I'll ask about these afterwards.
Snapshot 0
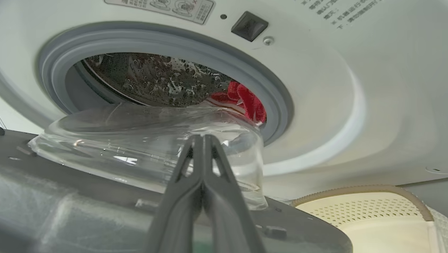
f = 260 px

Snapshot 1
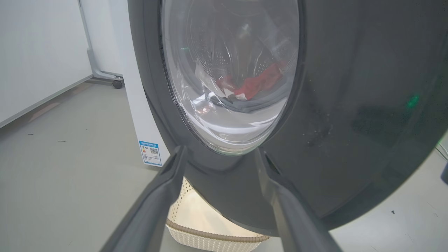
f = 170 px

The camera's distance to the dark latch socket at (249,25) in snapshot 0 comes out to 19.6 cm.
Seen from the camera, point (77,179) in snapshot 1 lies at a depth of 47.2 cm.
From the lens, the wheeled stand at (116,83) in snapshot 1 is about 93.5 cm away.
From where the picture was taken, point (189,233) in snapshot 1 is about 32.0 cm away.
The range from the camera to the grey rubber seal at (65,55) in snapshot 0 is 24.8 cm.
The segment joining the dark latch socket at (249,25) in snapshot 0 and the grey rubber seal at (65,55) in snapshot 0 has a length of 18.4 cm.
